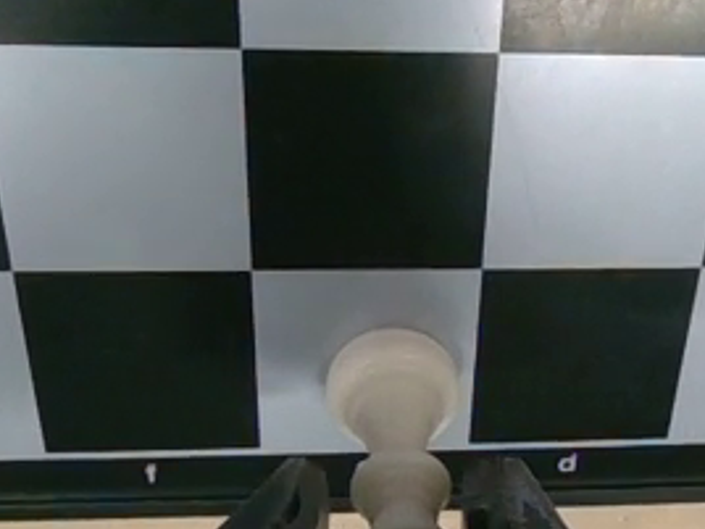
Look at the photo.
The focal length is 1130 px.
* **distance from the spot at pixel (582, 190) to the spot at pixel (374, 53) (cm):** 3.4
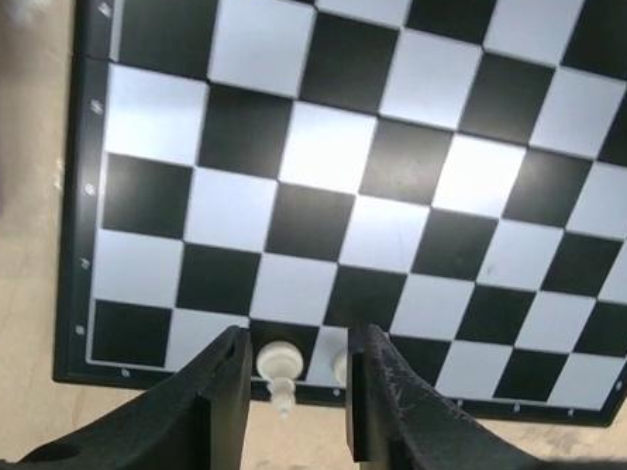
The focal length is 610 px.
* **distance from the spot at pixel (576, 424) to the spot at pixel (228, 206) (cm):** 21.8
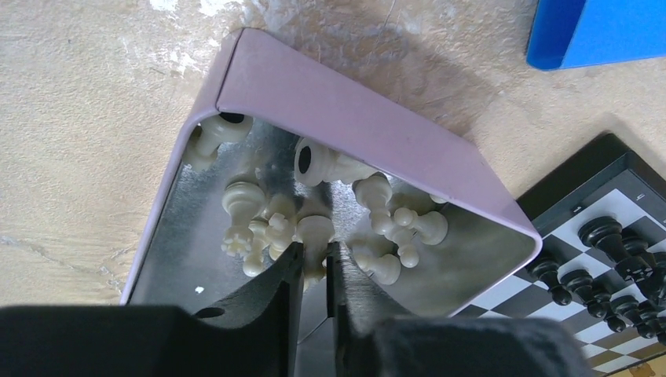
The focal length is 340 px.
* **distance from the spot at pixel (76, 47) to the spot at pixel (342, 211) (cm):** 11.1
